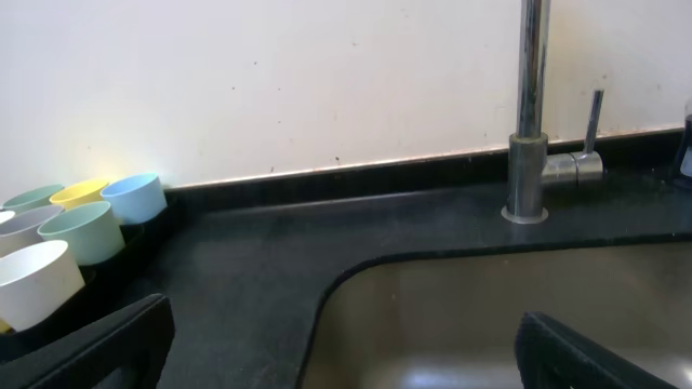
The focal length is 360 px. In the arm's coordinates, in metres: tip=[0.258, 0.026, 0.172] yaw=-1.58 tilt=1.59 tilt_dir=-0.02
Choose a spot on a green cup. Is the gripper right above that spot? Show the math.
Green cup: pixel (84, 226)
Spot straight below the gripper: below the picture
Gap right in the picture ≈ -0.319 m
Gap up in the picture ≈ 0.263 m
Picture right, in the arm's axes = (cos(yaw), sin(yaw)) = (cos(-1.58), sin(-1.58)) = (-0.009, -1.000)
Picture up, in the arm's axes = (-sin(yaw), cos(yaw)) = (1.000, -0.009)
Move = gap right × picture right + gap up × picture up = -0.319 × (-0.009, -1.000) + 0.263 × (1.000, -0.009) = (0.266, 0.317) m
Goal = tip + move = (0.258, 0.026) + (0.266, 0.317) = (0.524, 0.343) m
Length of the move = √(0.266² + 0.317²) = 0.414 m
Lined up (within 0.02 m)? 0.414 ≥ 0.02, so no
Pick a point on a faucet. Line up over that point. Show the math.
Faucet: pixel (539, 171)
Spot straight below the gripper: below the picture
Gap right in the picture ≈ 0.178 m
Gap up in the picture ≈ 0.267 m
Picture right, in the arm's axes = (cos(yaw), sin(yaw)) = (cos(-1.58), sin(-1.58)) = (-0.009, -1.000)
Picture up, in the arm's axes = (-sin(yaw), cos(yaw)) = (1.000, -0.009)
Move = gap right × picture right + gap up × picture up = 0.178 × (-0.009, -1.000) + 0.267 × (1.000, -0.009) = (0.265, -0.180) m
Goal = tip + move = (0.258, 0.026) + (0.265, -0.180) = (0.523, -0.154) m
Length of the move = √(0.265² + (-0.180)²) = 0.320 m
Lined up before moving (within 0.02 m)? 0.320 ≥ 0.02, so no
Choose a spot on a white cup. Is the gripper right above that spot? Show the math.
White cup: pixel (41, 280)
Spot straight below the gripper: below the picture
Gap right in the picture ≈ -0.307 m
Gap up in the picture ≈ 0.179 m
Picture right, in the arm's axes = (cos(yaw), sin(yaw)) = (cos(-1.58), sin(-1.58)) = (-0.009, -1.000)
Picture up, in the arm's axes = (-sin(yaw), cos(yaw)) = (1.000, -0.009)
Move = gap right × picture right + gap up × picture up = -0.307 × (-0.009, -1.000) + 0.179 × (1.000, -0.009) = (0.182, 0.305) m
Goal = tip + move = (0.258, 0.026) + (0.182, 0.305) = (0.440, 0.331) m
Length of the move = √(0.182² + 0.305²) = 0.355 m
Lined up (within 0.02 m)? 0.355 ≥ 0.02, so no
